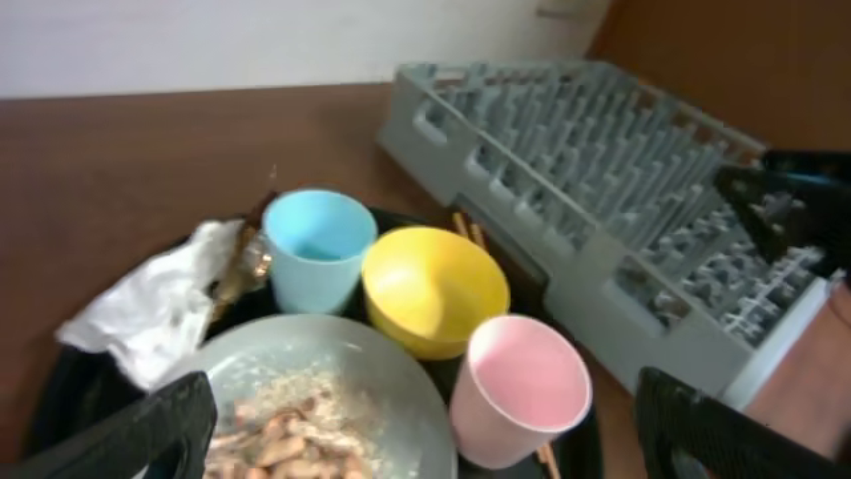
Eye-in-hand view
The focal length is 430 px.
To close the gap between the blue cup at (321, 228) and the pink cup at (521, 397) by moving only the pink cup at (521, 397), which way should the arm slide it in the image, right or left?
Left
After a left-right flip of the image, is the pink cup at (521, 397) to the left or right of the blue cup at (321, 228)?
Left
